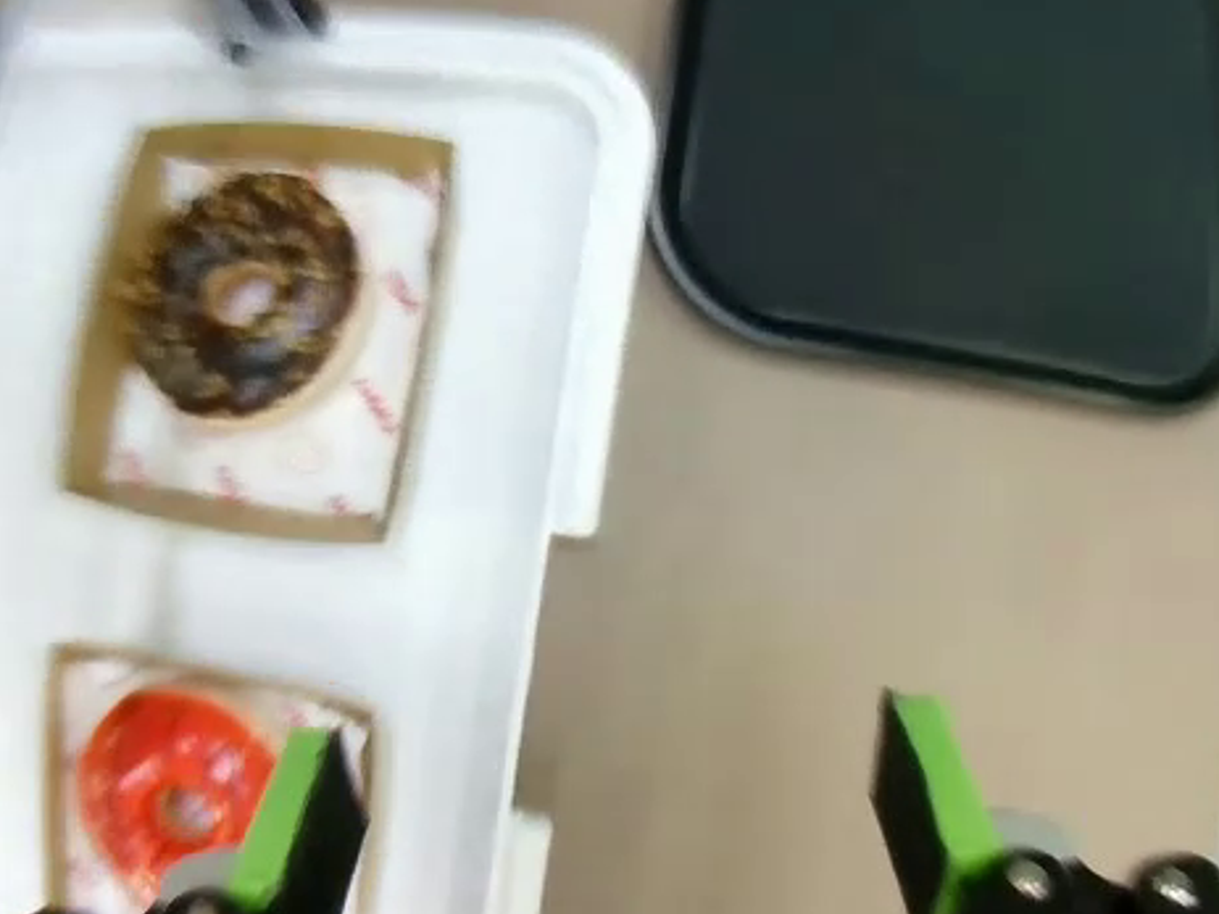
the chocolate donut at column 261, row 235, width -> about 9.1 cm
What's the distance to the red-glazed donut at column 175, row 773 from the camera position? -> about 30.8 cm
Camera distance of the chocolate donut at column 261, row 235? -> about 32.6 cm
